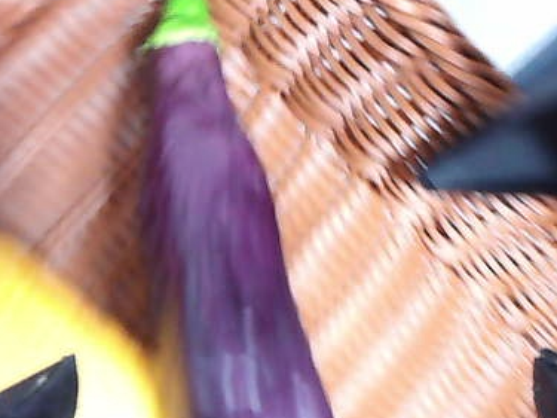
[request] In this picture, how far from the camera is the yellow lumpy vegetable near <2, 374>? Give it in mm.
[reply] 180 millimeters
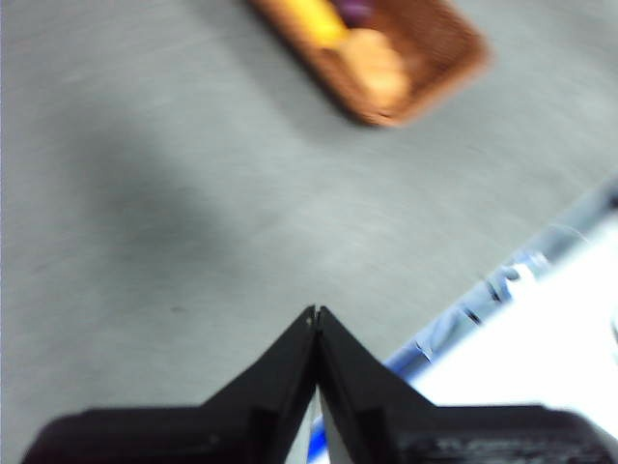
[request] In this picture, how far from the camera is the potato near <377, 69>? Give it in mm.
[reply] 471 millimeters
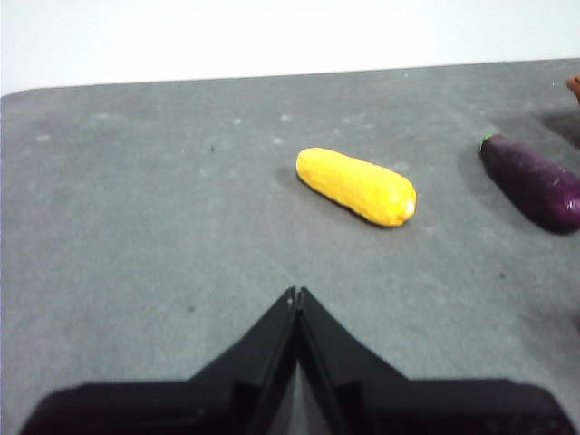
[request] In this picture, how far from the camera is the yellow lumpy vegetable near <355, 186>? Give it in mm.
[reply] 347 millimeters
